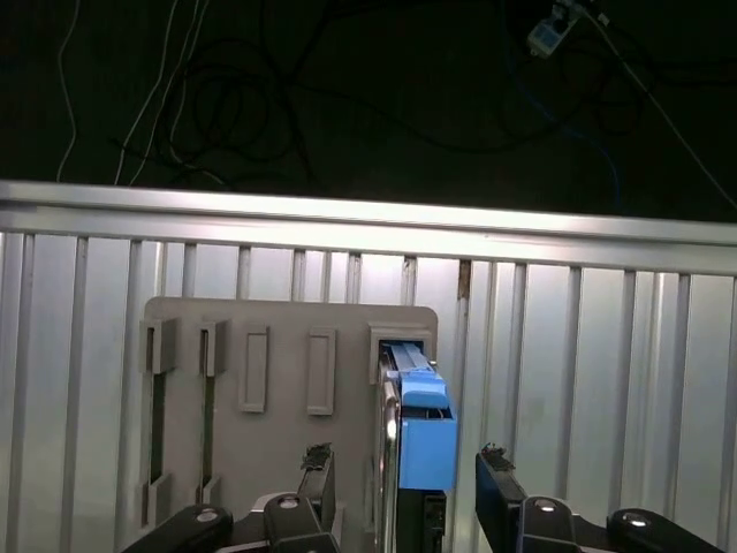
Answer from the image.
Query: How far from the camera would you say the spot at (701, 332) is?
Result: 32.6 centimeters.
Query: What's the range from the camera to the spot at (369, 32)?
Result: 114.0 centimeters.
Query: By how much does the camera's distance to the spot at (473, 23) exceed its distance to the spot at (243, 445)?
Result: 81.4 centimeters.
Query: Does the gap between the lens and the spot at (27, 333) exceed 81 centimeters?
Result: No.
Query: In this photo, does the spot at (551, 461) lie less than 20 centimeters from the point the shot was taken from?
Result: No.
Query: If you measured straight from the spot at (701, 332) to the spot at (369, 32) with a ruler, what would you get?
Result: 107.8 centimeters.
